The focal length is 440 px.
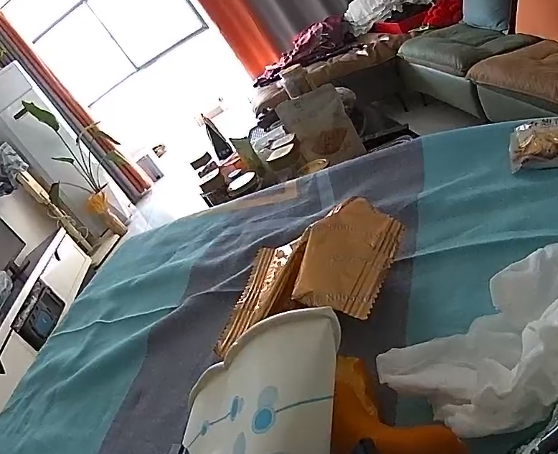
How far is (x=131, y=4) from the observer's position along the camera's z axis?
3.385m

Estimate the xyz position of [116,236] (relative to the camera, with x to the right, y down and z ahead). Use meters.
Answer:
(-1.224, 0.032, 3.215)

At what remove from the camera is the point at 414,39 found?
1.935 m

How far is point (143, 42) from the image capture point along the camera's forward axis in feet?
11.691

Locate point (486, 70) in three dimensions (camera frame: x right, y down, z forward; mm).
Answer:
(681, -568, 1319)

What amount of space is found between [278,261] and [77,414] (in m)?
0.170

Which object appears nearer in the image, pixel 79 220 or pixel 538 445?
pixel 538 445

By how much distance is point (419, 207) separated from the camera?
0.781ft

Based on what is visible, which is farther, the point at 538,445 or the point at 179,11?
the point at 179,11

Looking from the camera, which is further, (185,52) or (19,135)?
(185,52)

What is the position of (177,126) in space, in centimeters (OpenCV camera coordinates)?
(-91.4, -96.1, 397.7)

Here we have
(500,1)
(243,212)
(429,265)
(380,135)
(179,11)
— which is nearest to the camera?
(429,265)

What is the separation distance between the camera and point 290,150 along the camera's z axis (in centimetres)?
98.3

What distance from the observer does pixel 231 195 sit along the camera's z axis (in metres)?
1.091

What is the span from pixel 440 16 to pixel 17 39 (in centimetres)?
315.4

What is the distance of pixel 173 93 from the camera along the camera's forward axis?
3841 millimetres

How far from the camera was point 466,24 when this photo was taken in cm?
187.9

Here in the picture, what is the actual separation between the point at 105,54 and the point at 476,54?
3.190 m

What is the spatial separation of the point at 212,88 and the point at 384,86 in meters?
2.047

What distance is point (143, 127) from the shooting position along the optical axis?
12.847ft

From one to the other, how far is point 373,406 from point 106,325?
25.3 cm

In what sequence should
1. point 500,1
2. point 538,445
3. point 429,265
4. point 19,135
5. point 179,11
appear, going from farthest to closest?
point 179,11 → point 19,135 → point 500,1 → point 429,265 → point 538,445

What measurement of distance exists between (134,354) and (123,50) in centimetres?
394.1
